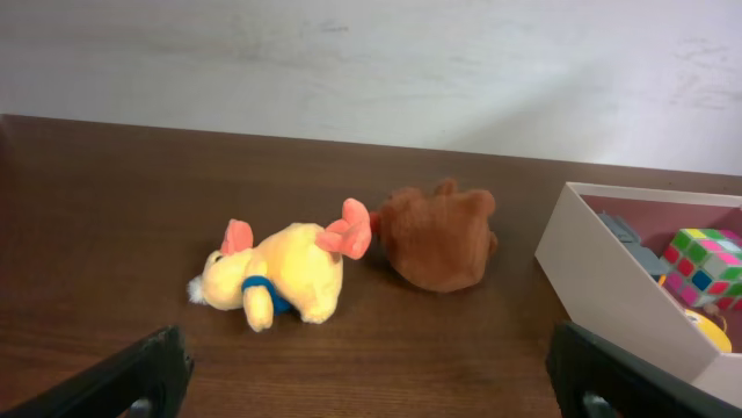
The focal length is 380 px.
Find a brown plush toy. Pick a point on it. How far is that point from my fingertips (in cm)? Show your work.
Where the fingertips would meet: at (369, 343), depth ≈ 9.5 cm
Brown plush toy: at (438, 239), depth ≈ 32.5 cm
Ahead = object depth - fingertip depth = 32.5 - 9.5 = 23.0 cm
Right of the fingertips ≈ 5.7 cm
Down from the fingertips ≈ -0.8 cm
Distance = √(ahead² + right² + down²) = √(23.0² + 5.7² + (-0.8)²) = 23.7 cm
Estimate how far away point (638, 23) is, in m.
0.542
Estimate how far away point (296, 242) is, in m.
0.290
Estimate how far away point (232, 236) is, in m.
0.309
